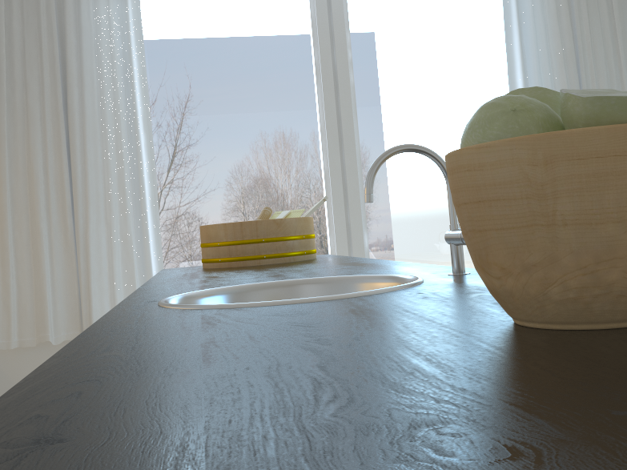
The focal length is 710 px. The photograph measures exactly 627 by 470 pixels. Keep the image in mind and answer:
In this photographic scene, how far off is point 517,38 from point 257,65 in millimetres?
1424

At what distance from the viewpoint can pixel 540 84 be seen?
3788 mm

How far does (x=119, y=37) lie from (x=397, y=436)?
3511 millimetres

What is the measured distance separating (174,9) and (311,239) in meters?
1.96

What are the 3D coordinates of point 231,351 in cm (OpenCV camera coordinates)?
(-6, 9, 56)

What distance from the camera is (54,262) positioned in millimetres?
3382

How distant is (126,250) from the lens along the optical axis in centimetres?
342

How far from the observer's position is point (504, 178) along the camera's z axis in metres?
0.50

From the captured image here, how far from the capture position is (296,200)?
12.3 feet

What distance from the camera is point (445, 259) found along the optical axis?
3.89 metres

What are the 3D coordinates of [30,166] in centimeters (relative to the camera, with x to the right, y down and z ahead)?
(-135, -33, 338)

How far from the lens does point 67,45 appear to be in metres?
3.40

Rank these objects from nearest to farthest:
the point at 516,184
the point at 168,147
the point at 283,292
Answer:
the point at 516,184 < the point at 283,292 < the point at 168,147

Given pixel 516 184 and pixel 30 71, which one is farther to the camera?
pixel 30 71

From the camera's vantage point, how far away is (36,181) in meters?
3.37

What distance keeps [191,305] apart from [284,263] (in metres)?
1.23

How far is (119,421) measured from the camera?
1.20 feet

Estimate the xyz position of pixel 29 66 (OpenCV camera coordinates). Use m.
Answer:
(-1.37, -0.81, 3.39)

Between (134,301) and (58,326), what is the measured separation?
7.95 ft

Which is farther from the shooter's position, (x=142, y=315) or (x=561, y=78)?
(x=561, y=78)

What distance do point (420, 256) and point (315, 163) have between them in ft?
2.50

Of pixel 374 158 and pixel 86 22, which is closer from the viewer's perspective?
pixel 86 22

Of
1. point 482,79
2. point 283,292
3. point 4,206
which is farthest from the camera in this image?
point 482,79
